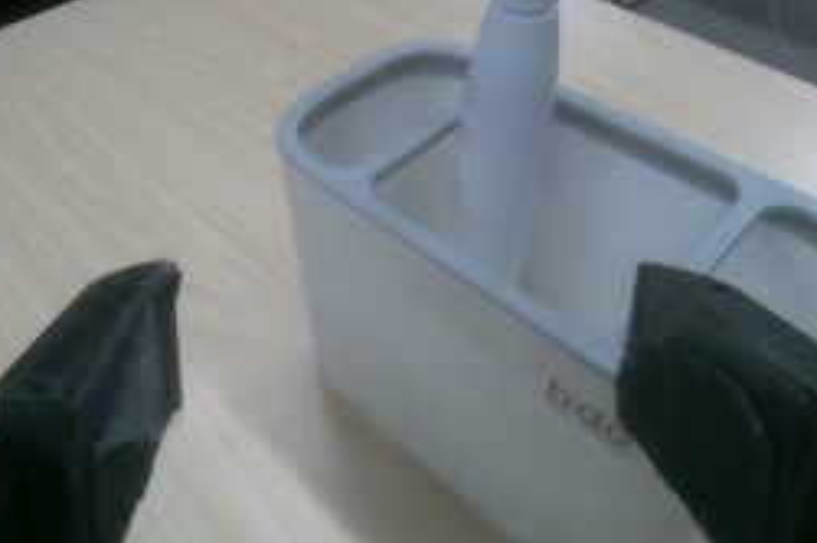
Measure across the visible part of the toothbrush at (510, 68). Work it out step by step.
Actual span ≈ 2.1 cm
Edges: (472, 62), (556, 76)
Apparent span = √((556 − 472)² + (76 − 62)²) = 85 px
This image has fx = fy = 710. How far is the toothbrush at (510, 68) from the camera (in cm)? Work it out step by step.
Distance = focal length × actual span / apparent span = 710 × 2.1 / 85 = 17.5 cm
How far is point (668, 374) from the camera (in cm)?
8.6
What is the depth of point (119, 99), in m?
0.41
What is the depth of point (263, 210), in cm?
34.1
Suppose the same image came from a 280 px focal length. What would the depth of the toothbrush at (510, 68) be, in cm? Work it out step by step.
Distance = focal length × actual span / apparent span = 280 × 2.1 / 85 = 6.9 cm
